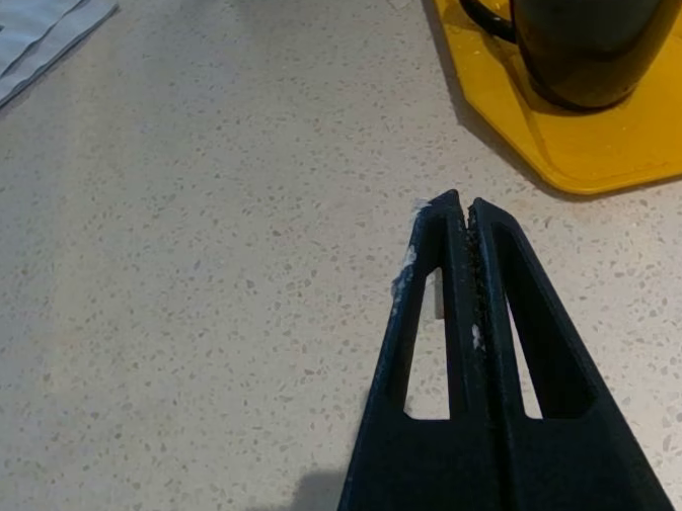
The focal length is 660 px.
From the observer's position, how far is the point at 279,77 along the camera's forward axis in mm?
426

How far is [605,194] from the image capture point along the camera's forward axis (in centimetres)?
34.1

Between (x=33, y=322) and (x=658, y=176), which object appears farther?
(x=33, y=322)

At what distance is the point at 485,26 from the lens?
1.212 ft

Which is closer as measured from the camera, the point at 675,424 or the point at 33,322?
the point at 675,424

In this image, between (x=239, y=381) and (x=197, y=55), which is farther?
(x=197, y=55)

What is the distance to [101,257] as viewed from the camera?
388mm

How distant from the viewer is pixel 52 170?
426 millimetres

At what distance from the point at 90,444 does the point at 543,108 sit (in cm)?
30.4

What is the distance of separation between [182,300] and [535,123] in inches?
8.71

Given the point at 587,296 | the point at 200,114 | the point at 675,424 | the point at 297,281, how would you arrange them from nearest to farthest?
1. the point at 675,424
2. the point at 587,296
3. the point at 297,281
4. the point at 200,114

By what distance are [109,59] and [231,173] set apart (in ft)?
0.47

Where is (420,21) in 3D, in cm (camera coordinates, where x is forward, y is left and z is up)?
(42.8, -5.3, 15.6)

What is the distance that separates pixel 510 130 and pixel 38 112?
31.3cm

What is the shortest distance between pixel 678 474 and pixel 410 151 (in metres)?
0.22

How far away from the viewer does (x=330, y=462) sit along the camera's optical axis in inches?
12.10

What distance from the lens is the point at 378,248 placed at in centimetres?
35.4

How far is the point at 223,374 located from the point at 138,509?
0.236 feet

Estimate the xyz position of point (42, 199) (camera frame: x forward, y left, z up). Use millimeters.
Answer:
(416, 182, 35)

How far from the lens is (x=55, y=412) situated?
0.35 m

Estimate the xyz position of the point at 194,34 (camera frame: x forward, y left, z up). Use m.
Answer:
(0.460, 0.101, 0.154)

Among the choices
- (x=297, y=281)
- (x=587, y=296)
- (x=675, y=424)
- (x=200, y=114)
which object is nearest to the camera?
(x=675, y=424)

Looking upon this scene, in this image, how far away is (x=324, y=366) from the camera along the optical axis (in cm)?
32.9
